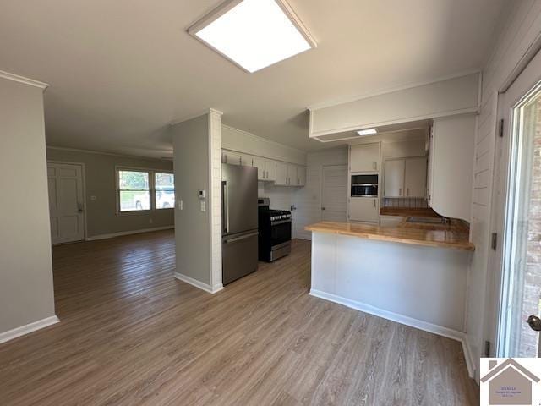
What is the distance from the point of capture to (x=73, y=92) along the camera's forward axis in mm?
2422

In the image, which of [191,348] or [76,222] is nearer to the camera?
[191,348]

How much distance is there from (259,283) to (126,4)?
3177 millimetres

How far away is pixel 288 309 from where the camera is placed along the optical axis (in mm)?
2635

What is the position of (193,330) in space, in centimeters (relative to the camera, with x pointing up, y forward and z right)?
(-128, 225, -77)

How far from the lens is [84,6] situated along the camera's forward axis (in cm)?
129

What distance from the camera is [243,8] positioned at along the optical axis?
1.28 m

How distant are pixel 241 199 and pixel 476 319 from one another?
2.84 metres

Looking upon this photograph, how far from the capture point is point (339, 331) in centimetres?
222

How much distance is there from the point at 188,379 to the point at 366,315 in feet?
6.21

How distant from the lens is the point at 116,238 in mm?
6512

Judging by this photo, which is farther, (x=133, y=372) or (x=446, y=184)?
(x=446, y=184)

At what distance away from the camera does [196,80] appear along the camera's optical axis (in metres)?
2.16

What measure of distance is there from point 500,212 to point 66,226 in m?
8.06

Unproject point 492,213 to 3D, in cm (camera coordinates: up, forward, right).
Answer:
(-7, 146, 145)

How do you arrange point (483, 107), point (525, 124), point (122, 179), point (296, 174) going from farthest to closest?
point (122, 179) → point (296, 174) → point (483, 107) → point (525, 124)

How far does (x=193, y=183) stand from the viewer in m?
3.22

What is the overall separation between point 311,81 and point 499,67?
1.35m

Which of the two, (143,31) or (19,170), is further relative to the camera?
(19,170)

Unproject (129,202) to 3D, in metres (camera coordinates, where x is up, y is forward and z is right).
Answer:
(0.01, 7.02, -4.42)

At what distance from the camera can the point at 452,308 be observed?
2113 mm

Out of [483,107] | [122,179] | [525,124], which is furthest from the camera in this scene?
[122,179]

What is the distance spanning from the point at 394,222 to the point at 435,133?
8.49ft
